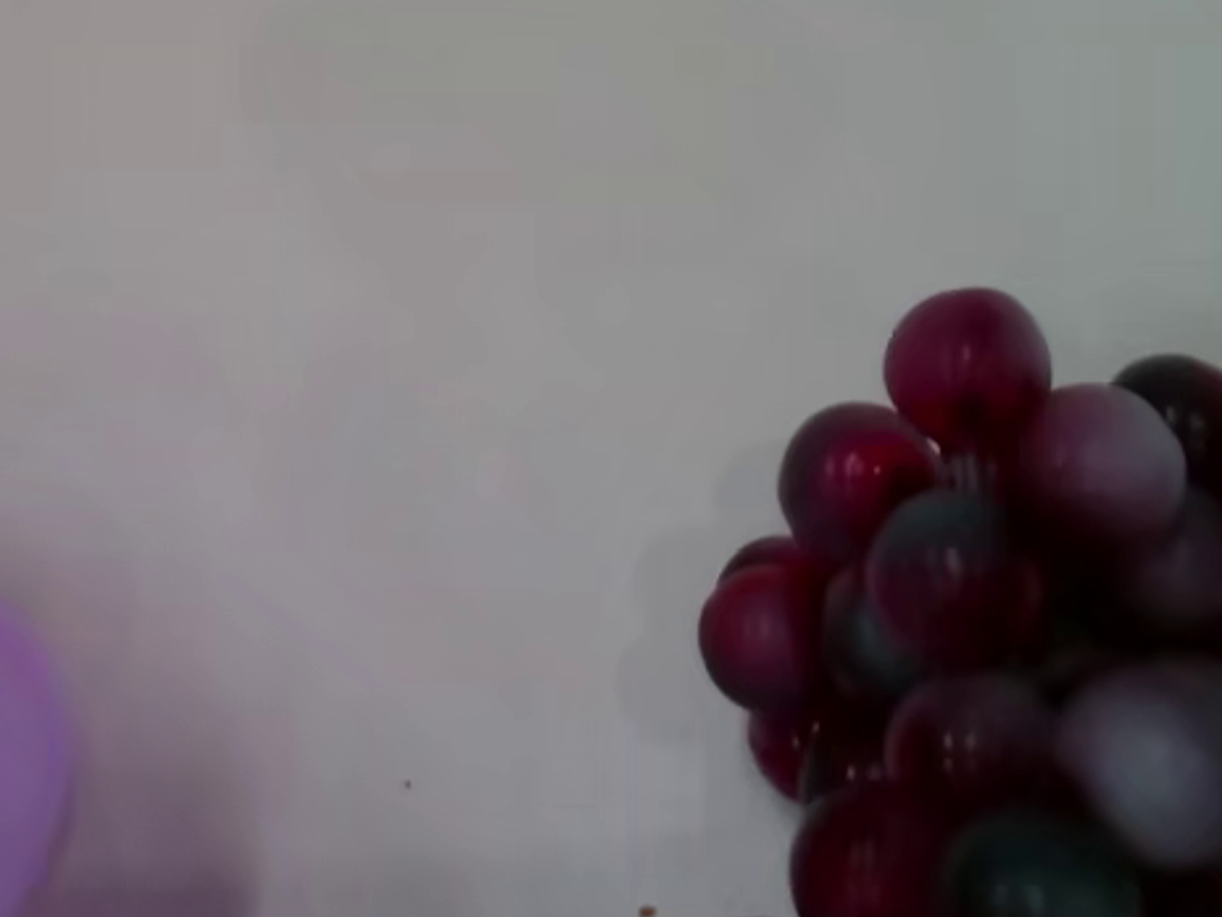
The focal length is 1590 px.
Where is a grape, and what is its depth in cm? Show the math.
Pixel: (988, 391)
Endpoints: (917, 423), (1020, 306)
Size in pixels = √((1020 - 917)² + (423 - 306)²) = 156 px
True size ≈ 1.8 cm
Distance from the camera = focal length · true size / size in pixels = 1590 · 1.8 / 156 = 18.3 cm
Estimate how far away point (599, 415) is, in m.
0.26
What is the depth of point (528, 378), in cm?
26.2
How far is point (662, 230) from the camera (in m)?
0.27
